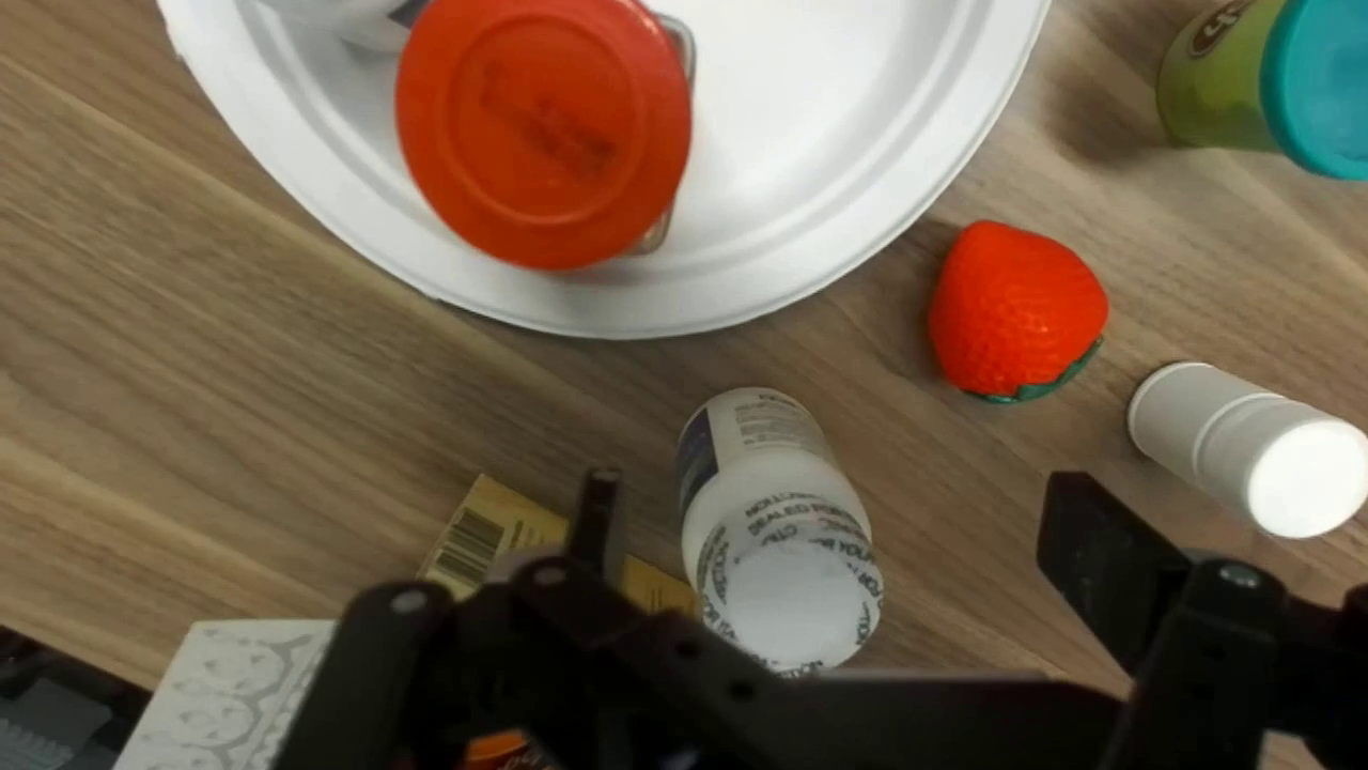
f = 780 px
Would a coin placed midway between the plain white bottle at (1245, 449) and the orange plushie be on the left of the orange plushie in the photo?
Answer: no
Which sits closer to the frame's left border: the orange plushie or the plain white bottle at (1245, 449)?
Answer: the orange plushie
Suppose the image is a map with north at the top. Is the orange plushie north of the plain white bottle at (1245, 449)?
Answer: yes
